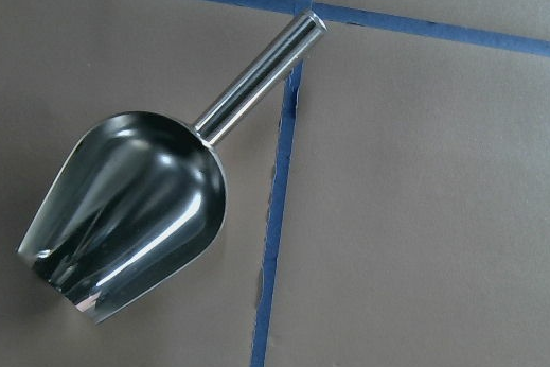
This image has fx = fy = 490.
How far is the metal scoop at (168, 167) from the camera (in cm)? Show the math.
Physical size: about 23.5 cm
Opposite edges: (52, 284), (318, 18)
Size in pixels = sqrt((318 - 52)^2 + (284 - 18)^2) = 376 px
Depth = focal length * physical size / size in pixels = 490 * 23.5 / 376 = 30.6 cm
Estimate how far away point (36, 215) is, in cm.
30.3
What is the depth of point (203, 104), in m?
0.326
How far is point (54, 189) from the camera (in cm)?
29.8
